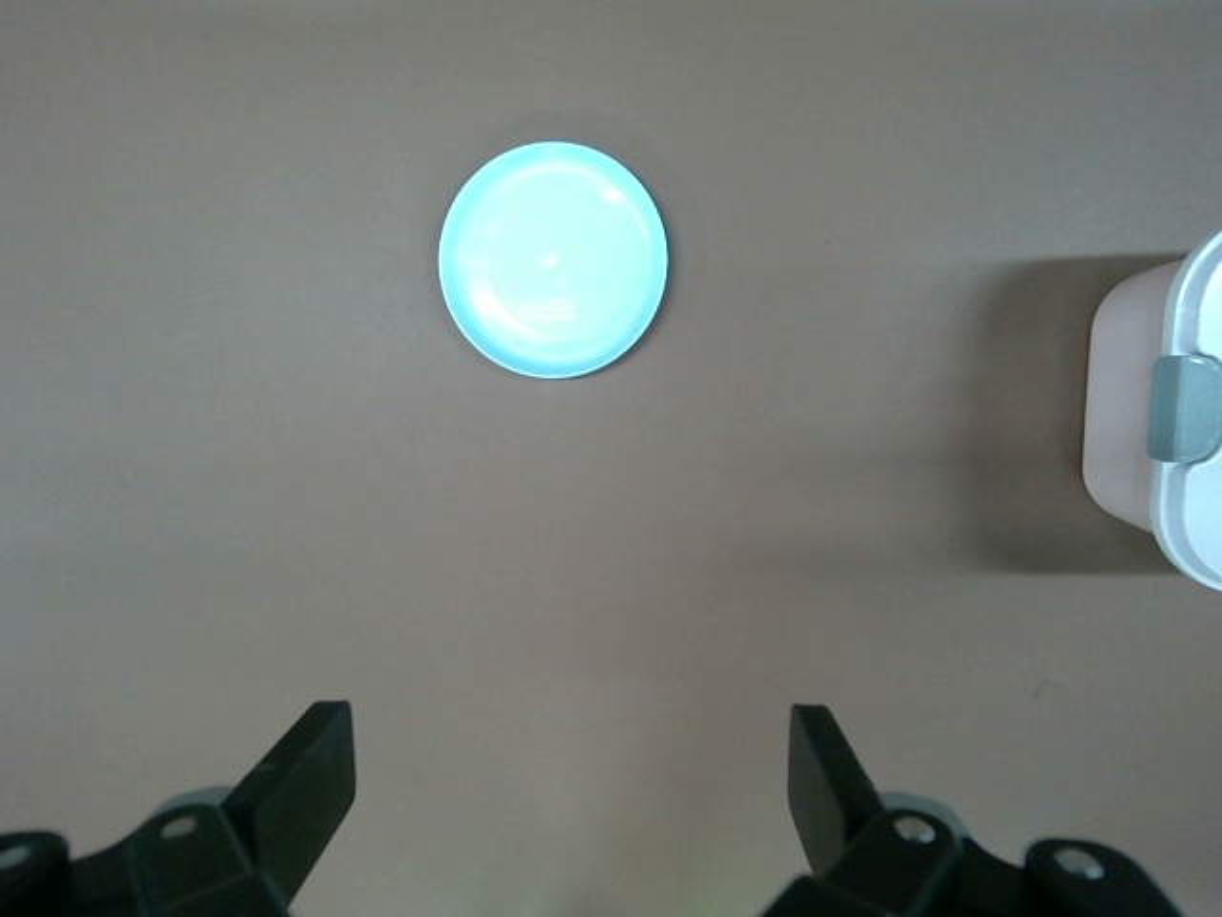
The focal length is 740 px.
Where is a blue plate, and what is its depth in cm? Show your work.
Position in the image: (554, 237)
Edge pixels: (553, 142), (553, 377)
Size in the image = 377 - 142 = 235 px
Actual size ~ 18.5 cm
Distance from the camera = focal length * actual size / size in the image = 740 * 18.5 / 235 = 58.3 cm
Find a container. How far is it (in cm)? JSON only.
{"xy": [1152, 459], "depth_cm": 46.3}
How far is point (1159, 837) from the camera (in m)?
0.643
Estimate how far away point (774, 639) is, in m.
0.641
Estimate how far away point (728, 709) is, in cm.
65.3
